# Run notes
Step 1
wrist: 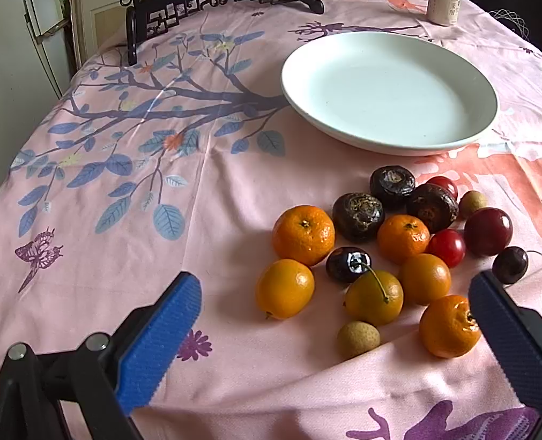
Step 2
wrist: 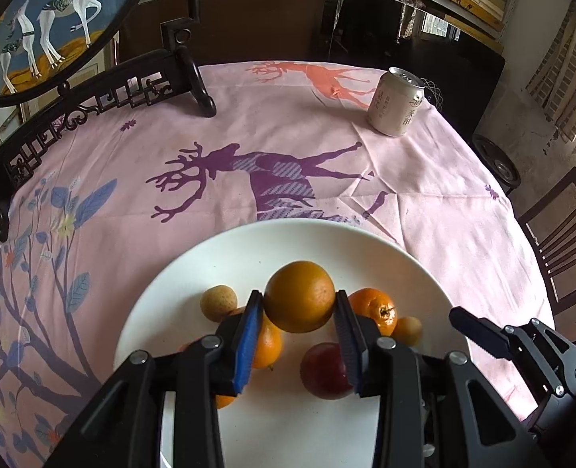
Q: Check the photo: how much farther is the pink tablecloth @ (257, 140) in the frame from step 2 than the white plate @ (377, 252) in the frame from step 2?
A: 9.1 cm
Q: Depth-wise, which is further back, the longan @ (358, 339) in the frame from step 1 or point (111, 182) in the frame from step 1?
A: Point (111, 182) in the frame from step 1
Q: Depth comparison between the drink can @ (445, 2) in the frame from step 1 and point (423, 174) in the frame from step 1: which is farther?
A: The drink can @ (445, 2) in the frame from step 1
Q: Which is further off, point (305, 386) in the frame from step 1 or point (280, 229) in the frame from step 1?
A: Point (280, 229) in the frame from step 1
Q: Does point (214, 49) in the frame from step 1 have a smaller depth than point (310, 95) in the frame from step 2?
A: No
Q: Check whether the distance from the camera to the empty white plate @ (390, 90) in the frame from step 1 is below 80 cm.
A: Yes
